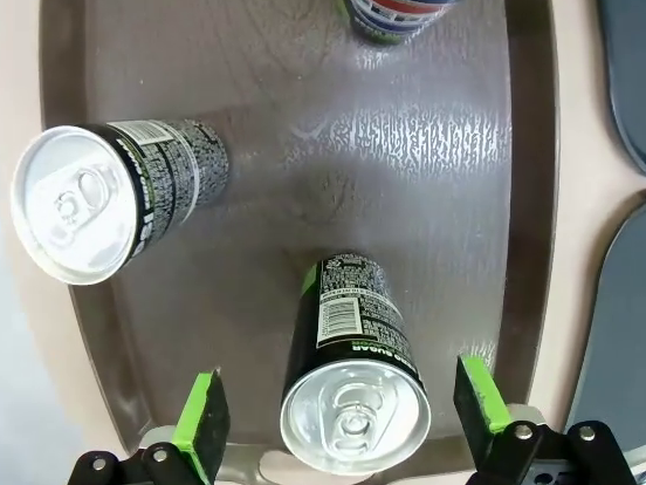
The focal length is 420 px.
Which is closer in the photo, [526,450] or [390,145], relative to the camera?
[526,450]

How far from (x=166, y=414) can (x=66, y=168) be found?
230mm

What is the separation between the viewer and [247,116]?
0.221 meters

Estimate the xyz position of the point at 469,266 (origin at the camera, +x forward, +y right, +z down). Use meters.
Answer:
(0.243, 0.088, 0.014)

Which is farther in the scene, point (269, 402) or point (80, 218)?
point (269, 402)

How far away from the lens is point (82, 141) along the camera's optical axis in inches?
4.43

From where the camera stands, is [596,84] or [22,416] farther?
[22,416]

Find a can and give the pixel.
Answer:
(348, 319)

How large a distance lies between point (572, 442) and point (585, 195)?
0.197 metres

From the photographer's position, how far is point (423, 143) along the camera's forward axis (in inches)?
8.77

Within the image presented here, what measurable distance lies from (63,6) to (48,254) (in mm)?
173

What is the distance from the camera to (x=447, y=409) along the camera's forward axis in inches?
10.83

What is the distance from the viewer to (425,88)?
214 millimetres

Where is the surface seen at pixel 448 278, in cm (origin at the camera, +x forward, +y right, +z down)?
(24.5, 7.5, 2.1)

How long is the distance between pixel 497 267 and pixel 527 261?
1.9 centimetres

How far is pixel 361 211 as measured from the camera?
235 mm

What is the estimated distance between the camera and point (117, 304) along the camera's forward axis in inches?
10.08

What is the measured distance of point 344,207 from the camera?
0.234 meters
